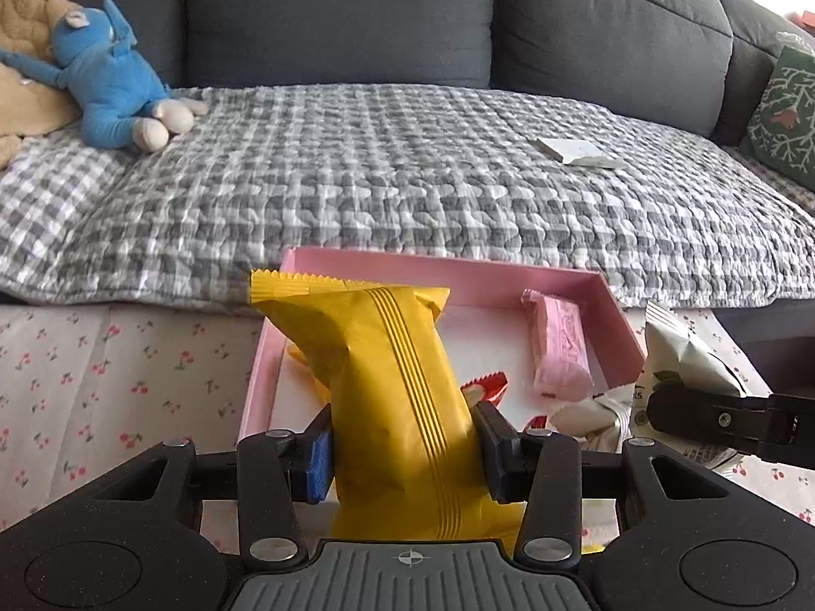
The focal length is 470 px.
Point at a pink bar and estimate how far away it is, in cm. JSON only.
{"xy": [559, 350], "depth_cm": 31.5}
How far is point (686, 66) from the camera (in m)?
0.796
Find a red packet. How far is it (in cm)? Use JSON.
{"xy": [487, 387], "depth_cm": 27.5}
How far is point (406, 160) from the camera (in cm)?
47.0
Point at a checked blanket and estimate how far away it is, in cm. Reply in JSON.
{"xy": [411, 187], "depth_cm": 41.9}
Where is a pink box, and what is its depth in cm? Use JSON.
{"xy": [443, 271], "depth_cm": 36.1}
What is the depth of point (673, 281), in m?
0.416
